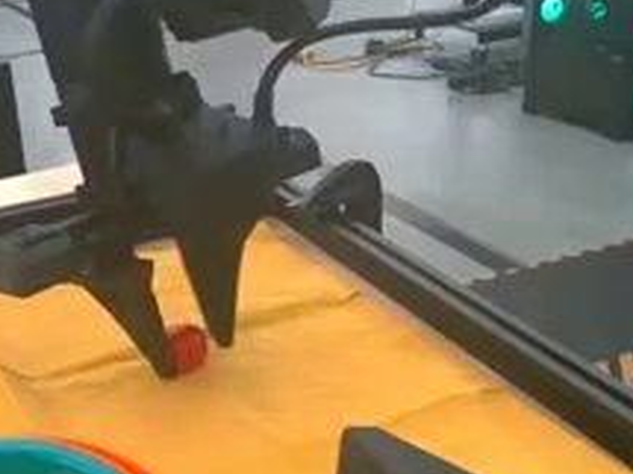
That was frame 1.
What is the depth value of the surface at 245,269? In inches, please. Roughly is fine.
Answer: 24 in
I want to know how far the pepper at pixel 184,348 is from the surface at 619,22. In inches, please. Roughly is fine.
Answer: 116 in
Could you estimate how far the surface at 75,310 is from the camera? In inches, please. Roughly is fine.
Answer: 22 in
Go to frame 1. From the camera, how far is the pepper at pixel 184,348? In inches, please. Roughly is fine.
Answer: 20 in
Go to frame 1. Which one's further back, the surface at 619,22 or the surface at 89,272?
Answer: the surface at 619,22
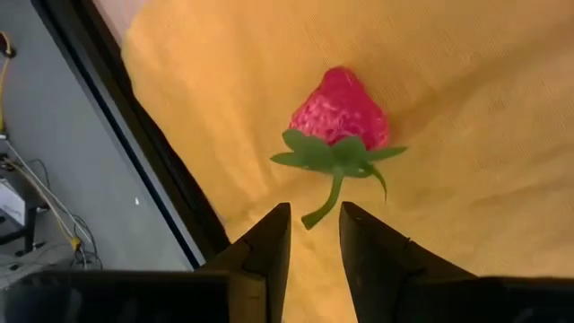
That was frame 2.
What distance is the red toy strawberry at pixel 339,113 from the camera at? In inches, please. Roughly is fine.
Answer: 3 in
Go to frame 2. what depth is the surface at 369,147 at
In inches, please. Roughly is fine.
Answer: 4 in
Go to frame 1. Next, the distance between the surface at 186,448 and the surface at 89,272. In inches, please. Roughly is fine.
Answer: 4 in
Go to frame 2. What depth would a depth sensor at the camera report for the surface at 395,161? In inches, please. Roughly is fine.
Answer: 4 in
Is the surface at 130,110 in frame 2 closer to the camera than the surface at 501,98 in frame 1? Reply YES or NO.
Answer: YES
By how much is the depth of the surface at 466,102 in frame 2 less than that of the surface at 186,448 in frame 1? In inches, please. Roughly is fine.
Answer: 14 in
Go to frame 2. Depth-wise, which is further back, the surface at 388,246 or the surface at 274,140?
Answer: the surface at 274,140
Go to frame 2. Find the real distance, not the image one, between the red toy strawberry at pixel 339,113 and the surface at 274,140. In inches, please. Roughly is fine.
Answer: 2 in
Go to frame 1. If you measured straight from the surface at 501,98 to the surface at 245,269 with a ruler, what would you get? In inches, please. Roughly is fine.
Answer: 124 in
